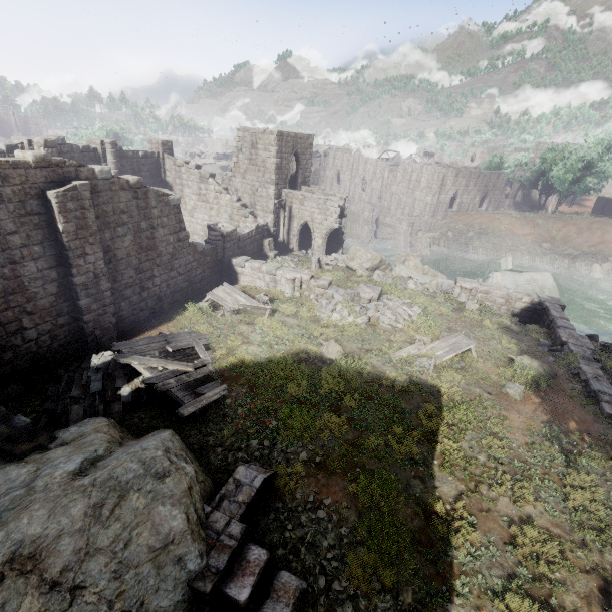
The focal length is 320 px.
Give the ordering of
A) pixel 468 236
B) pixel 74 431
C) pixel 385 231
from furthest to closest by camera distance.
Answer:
1. pixel 385 231
2. pixel 468 236
3. pixel 74 431

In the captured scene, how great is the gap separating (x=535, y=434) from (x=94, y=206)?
17.5 meters

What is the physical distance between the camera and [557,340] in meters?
15.4

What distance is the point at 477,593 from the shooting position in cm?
646

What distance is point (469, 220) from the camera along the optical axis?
4719cm

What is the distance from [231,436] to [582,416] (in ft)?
38.8

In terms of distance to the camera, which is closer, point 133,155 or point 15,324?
point 15,324

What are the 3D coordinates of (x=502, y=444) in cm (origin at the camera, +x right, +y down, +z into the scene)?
(593, 419, 966)

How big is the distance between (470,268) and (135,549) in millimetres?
38444

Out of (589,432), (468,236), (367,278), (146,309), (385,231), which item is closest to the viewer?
(589,432)

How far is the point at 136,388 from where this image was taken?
11.3m

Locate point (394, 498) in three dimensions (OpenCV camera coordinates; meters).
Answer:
(2.27, 4.91, 8.22)

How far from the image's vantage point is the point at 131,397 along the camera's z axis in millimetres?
11024

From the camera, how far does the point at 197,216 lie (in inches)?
1043

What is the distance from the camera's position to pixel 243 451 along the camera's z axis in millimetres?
9387

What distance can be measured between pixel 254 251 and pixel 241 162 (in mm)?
9817

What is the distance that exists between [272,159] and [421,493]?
25.9 metres

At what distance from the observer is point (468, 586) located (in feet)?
21.5

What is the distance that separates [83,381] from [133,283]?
17.6 feet

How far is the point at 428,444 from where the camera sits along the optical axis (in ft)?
32.0

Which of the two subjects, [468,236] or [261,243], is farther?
[468,236]

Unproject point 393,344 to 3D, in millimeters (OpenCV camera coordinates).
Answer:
(4071, 1780, 14817)

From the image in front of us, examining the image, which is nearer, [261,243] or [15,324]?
[15,324]
